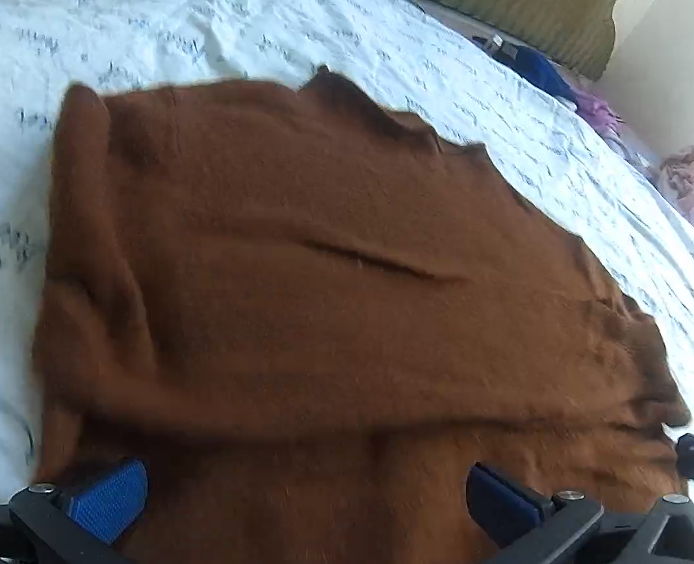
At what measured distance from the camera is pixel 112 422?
0.13 m

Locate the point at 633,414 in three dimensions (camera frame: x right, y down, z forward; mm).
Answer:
(192, 80, 273)

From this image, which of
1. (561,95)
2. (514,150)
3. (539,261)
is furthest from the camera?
(561,95)

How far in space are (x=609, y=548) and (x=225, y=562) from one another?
0.10 m

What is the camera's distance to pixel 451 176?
1.161 ft

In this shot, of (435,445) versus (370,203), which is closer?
(435,445)

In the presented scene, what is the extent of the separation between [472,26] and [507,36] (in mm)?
310

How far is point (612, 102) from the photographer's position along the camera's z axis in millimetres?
2016

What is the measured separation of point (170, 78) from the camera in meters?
0.27

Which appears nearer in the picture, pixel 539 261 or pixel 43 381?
pixel 43 381

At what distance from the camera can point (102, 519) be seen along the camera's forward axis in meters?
0.09

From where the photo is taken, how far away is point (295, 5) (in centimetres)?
43.8

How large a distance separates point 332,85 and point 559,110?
18.81 inches

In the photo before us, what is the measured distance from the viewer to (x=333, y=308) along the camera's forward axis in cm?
19.8

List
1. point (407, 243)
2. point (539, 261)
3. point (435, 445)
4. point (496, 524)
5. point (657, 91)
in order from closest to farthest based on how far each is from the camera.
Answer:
1. point (496, 524)
2. point (435, 445)
3. point (407, 243)
4. point (539, 261)
5. point (657, 91)

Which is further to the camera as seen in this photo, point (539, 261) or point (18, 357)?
point (539, 261)

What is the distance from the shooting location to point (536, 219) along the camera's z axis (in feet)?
1.30

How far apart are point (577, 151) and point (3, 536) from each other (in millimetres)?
701

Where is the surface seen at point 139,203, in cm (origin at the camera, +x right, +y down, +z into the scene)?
(-8.2, -3.3, 18.2)

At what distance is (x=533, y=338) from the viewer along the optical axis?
260 millimetres

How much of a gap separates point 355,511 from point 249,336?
7.1 centimetres

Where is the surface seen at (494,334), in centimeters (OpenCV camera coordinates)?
(7.6, 2.6, 24.2)

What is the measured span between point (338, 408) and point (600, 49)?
89.30 inches
